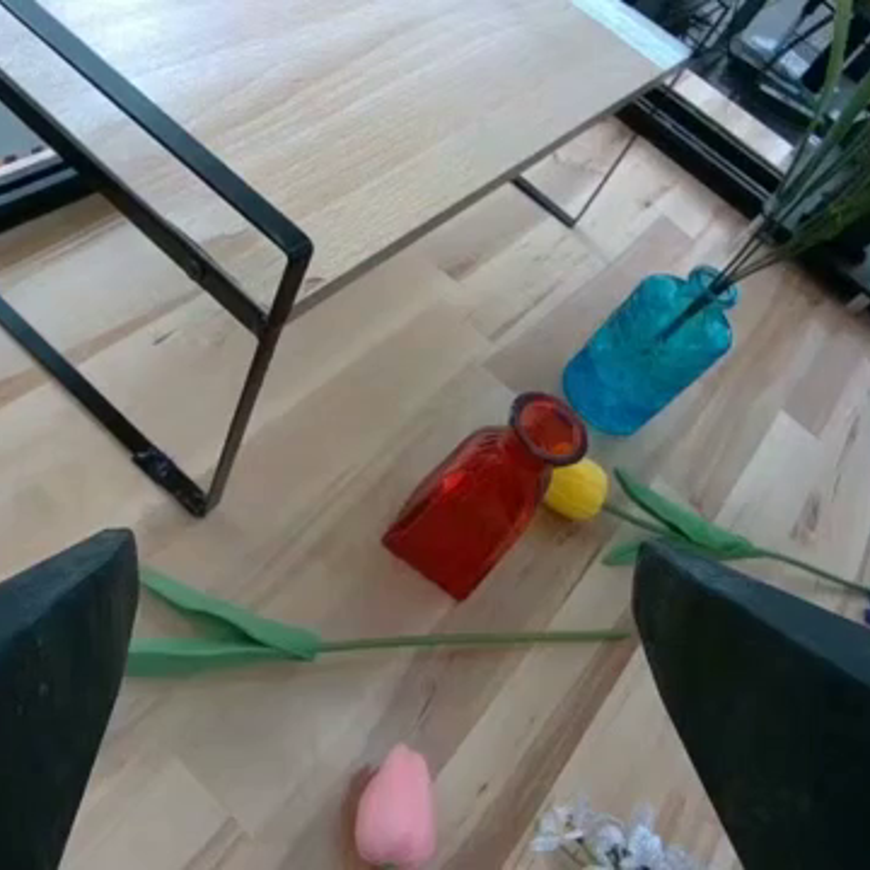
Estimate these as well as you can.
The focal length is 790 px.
1. Estimate the left/right move needed to align the gripper with the leaf at (281, 636). Measure in cm. Use a full sentence.
Relative to the jaws, the side-to-side position of the leaf at (281, 636) is 3.1 centimeters to the left.
2. Could you estimate how far the pink tulip is from the fingertips of the gripper? Measure in cm. Use a full sentence.
Distance from the claw tips to the pink tulip is estimated at 23.5 centimeters.
